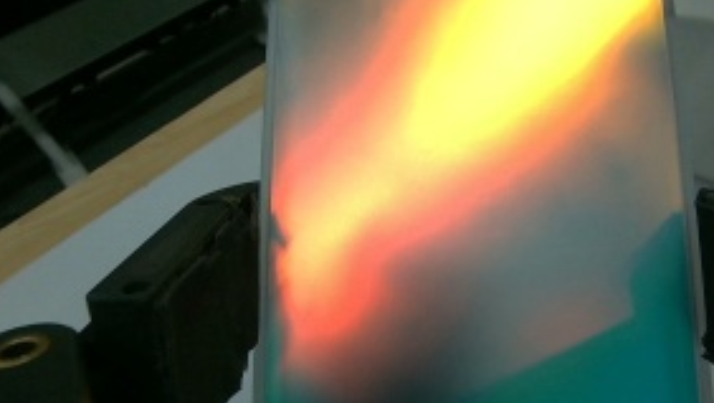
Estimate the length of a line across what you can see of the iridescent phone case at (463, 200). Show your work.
True span: about 6.2 cm
Edge pixels: (267, 200), (682, 200)
Span in pixels = 682 - 267 = 415 px
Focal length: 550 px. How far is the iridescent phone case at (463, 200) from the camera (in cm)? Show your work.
Depth = focal length * true span / span in pixels = 550 * 6.2 / 415 = 8.2 cm
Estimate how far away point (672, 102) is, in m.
0.084
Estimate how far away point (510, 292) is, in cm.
8.1
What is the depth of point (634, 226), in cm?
8.2
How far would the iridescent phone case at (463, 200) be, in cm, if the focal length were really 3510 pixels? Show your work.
Depth = focal length * true span / span in pixels = 3510 * 6.2 / 415 = 52.4 cm
